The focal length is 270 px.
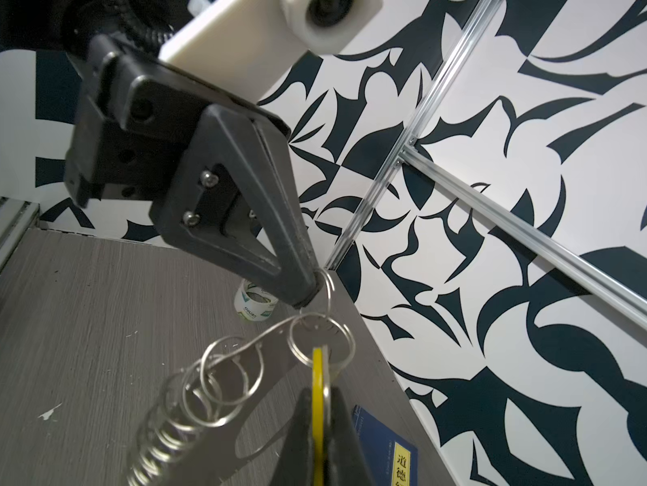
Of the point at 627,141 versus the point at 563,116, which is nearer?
the point at 627,141

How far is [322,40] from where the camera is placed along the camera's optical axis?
0.111 meters

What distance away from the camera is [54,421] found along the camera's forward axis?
306 millimetres

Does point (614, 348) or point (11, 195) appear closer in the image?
point (614, 348)

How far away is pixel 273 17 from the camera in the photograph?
110mm

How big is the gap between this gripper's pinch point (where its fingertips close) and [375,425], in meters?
0.494

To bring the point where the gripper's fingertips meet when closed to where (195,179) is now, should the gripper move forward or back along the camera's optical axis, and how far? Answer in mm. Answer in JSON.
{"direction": "forward", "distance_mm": 25}

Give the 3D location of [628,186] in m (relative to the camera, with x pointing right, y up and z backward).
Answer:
(0.463, 0.080, -0.421)

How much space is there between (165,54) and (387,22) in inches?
24.74

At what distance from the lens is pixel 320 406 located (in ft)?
0.254

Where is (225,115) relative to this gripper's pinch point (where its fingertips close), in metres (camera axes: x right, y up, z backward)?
(-0.037, 0.100, -0.016)

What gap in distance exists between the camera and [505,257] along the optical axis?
53.9cm

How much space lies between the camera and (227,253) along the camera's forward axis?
125mm

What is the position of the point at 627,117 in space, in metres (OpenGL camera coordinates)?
(0.474, 0.183, -0.433)

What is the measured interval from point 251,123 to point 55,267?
53.5 centimetres

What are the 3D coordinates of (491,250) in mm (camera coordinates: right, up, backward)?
(344, -15, -561)

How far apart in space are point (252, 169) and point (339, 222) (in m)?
0.760

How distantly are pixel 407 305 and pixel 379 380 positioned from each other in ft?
0.610

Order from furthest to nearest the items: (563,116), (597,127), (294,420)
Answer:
(563,116), (597,127), (294,420)

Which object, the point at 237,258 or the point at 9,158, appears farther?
the point at 9,158

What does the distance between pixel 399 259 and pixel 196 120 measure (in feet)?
2.248

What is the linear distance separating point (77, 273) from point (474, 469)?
0.795m

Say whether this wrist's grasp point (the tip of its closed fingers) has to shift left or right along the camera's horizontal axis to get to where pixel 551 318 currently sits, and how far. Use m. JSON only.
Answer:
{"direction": "right", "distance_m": 0.394}

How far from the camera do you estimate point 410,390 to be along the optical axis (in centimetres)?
65.2

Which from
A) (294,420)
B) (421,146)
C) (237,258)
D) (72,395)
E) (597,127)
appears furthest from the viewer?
(421,146)

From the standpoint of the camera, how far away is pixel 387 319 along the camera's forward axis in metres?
0.736

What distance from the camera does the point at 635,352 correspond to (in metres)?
0.391
